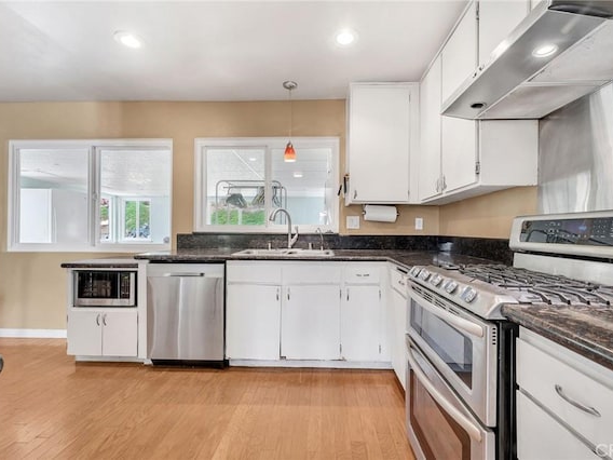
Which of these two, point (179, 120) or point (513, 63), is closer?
point (513, 63)

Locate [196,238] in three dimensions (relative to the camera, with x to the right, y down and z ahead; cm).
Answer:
(-110, 8, 312)

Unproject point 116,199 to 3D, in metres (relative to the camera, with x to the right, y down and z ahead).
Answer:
(-1.99, -0.32, 3.27)

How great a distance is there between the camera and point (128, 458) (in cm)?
152

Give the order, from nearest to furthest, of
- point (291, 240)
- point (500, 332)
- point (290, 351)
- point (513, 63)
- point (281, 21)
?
1. point (500, 332)
2. point (513, 63)
3. point (281, 21)
4. point (290, 351)
5. point (291, 240)

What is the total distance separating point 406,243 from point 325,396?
1587 mm

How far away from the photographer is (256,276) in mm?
2409

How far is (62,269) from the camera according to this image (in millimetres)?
3239

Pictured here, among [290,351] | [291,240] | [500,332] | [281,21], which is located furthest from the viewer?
[291,240]

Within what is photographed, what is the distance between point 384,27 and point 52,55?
2.47 meters

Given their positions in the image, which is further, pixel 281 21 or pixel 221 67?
pixel 221 67

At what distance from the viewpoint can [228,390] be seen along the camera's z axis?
6.95 feet

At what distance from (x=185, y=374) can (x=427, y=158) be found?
2526 mm

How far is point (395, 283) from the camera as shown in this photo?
2115 mm

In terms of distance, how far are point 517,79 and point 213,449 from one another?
218 centimetres

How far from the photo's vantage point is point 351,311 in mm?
2357

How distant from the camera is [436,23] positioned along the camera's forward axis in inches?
74.2

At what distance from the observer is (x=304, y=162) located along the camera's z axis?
309cm

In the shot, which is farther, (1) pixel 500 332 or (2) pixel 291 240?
(2) pixel 291 240

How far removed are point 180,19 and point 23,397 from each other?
2.66 m

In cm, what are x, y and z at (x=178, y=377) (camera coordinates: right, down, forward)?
(-95, 111, 232)

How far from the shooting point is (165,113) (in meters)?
3.17

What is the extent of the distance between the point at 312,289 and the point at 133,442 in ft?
4.49
